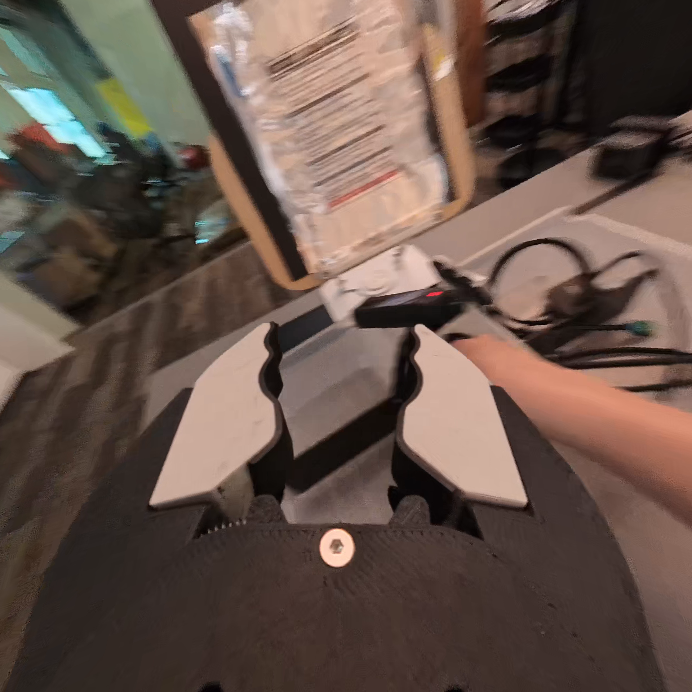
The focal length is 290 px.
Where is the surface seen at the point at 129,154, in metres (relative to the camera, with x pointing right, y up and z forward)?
(-3.341, 2.957, 4.489)

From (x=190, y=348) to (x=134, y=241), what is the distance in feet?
10.041

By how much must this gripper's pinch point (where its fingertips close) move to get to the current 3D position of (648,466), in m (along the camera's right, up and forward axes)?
(0.161, -0.073, 0.010)

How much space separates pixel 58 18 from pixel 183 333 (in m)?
5.820

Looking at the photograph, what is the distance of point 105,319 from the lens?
277.2cm

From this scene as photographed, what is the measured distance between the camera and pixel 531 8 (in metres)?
1.613

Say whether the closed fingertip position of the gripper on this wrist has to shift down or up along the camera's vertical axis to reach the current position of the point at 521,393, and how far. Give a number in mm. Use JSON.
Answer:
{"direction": "down", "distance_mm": 40}

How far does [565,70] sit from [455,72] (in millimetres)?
871

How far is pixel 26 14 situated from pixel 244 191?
7.110 m

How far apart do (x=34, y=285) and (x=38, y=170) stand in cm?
139.2

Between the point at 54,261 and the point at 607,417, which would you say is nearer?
the point at 607,417

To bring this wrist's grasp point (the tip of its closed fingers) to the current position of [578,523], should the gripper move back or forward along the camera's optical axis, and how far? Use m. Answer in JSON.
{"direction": "back", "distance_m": 0.087}

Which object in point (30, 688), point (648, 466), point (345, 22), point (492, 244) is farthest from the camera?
point (492, 244)

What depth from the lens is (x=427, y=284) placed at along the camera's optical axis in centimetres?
55.7

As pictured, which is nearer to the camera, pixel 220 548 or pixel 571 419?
pixel 220 548

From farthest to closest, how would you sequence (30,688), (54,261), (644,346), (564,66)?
(54,261), (564,66), (644,346), (30,688)

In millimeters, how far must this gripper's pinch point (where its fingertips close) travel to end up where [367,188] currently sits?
359

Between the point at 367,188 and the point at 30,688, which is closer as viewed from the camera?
the point at 30,688

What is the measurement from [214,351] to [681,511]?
2.262 feet

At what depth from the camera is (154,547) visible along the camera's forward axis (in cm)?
5.4

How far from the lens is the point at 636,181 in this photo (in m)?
0.550

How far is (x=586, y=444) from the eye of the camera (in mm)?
170

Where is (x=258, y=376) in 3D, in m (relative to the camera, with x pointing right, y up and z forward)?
(-0.029, -0.010, 0.094)

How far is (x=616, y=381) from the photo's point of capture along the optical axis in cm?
35.6

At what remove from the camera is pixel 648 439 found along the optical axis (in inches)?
6.07

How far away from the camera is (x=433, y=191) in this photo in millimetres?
441

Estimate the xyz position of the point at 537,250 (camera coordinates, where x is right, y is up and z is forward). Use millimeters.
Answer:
(348, 173, 526)
